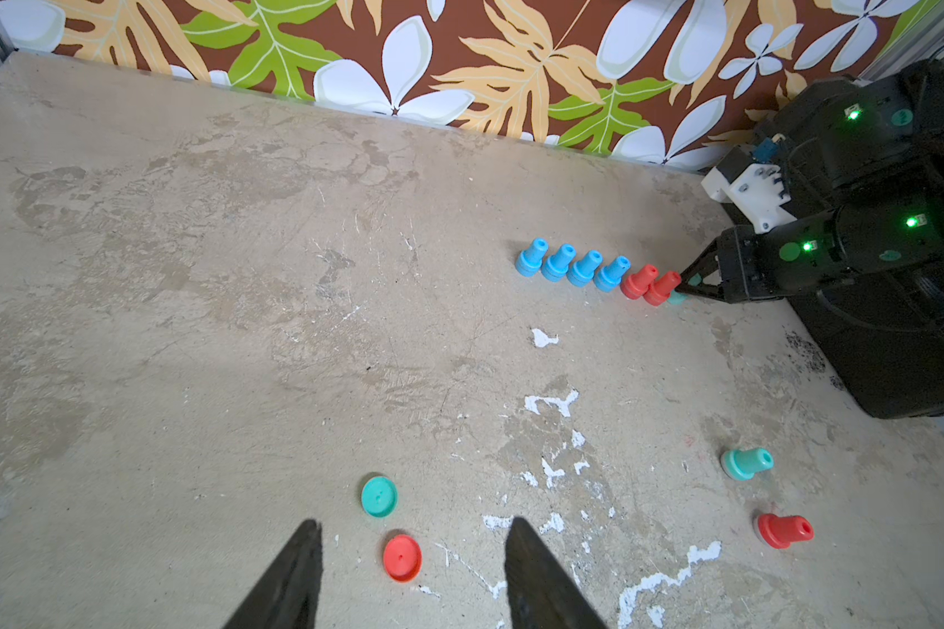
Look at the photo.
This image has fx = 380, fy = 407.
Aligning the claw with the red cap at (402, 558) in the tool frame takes 1.1 cm left and 16.1 cm down.
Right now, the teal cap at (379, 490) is 19.2 cm from the gripper tips.
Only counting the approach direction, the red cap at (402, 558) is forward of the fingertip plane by 10.1 cm.
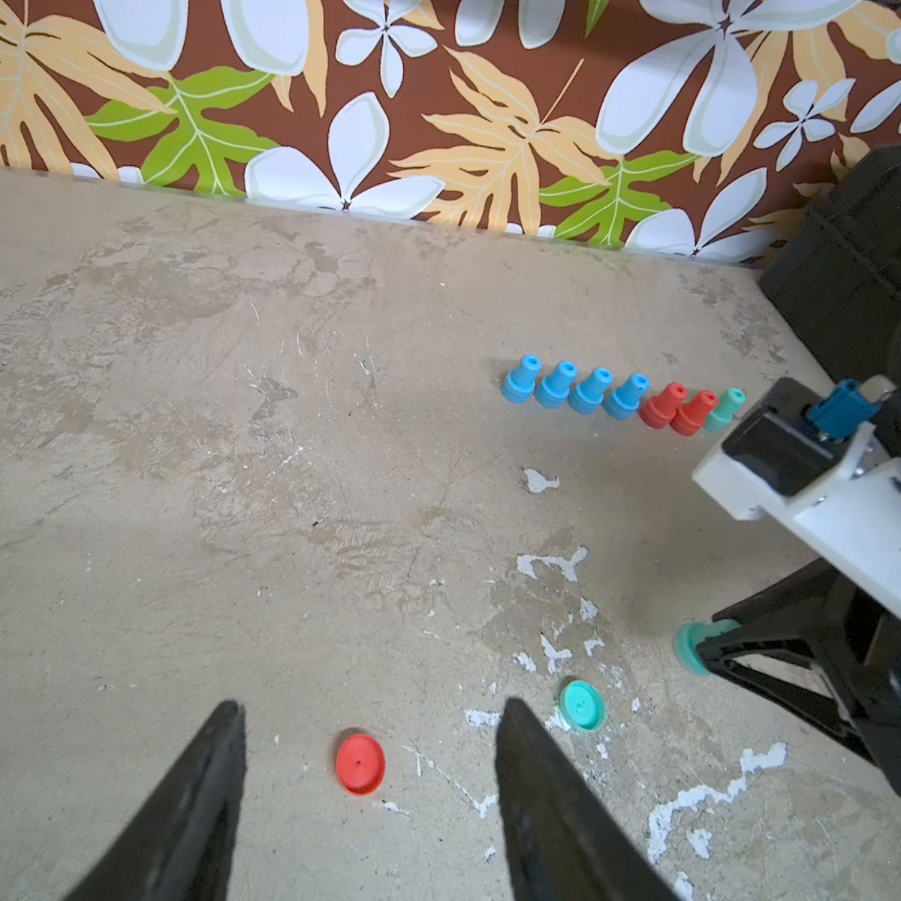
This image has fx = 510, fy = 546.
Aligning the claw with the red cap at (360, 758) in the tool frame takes 0.9 cm left and 17.7 cm down.
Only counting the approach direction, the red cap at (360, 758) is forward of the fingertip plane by 10.9 cm.
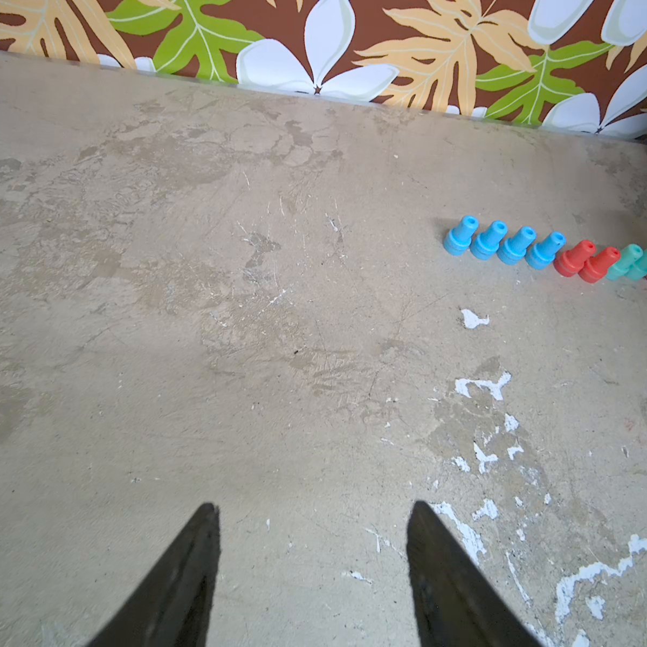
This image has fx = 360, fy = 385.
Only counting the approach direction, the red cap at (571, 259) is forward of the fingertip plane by 32.8 cm.
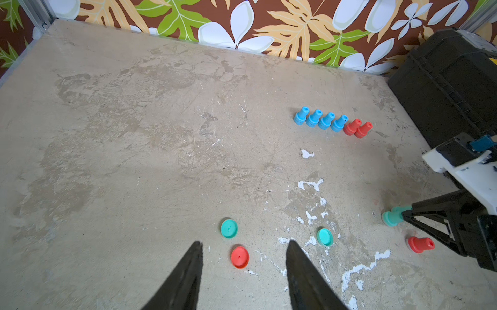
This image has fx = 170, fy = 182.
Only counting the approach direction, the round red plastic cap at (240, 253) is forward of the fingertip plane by 10.4 cm.
